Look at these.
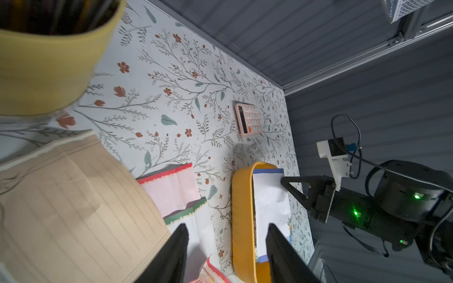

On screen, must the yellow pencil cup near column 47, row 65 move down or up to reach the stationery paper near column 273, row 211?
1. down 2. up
1
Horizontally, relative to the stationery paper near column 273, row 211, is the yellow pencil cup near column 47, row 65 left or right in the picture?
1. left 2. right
1
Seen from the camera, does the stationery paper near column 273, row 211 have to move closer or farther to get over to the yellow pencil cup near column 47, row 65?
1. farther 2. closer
2
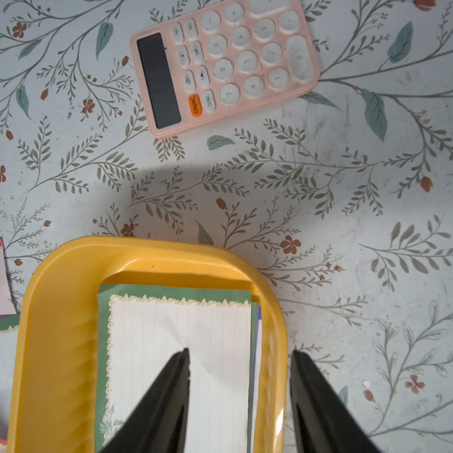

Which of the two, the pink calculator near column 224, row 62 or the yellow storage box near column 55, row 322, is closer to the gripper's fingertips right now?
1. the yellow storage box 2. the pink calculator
1
